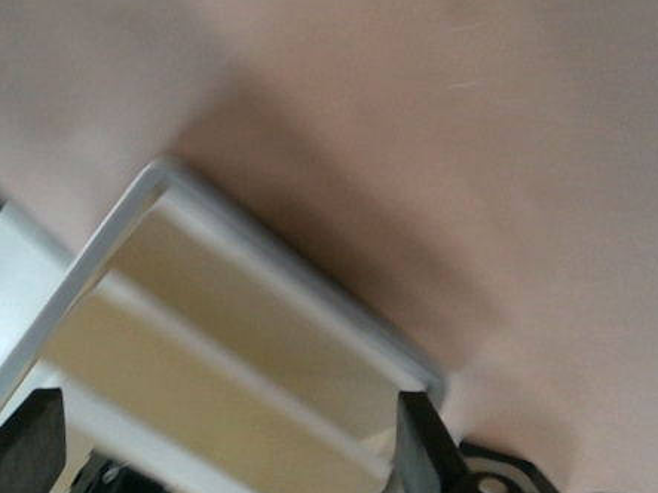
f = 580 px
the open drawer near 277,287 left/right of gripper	right
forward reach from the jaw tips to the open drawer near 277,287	24.9 centimetres
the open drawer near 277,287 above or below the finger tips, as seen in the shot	above
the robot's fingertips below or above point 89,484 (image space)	above
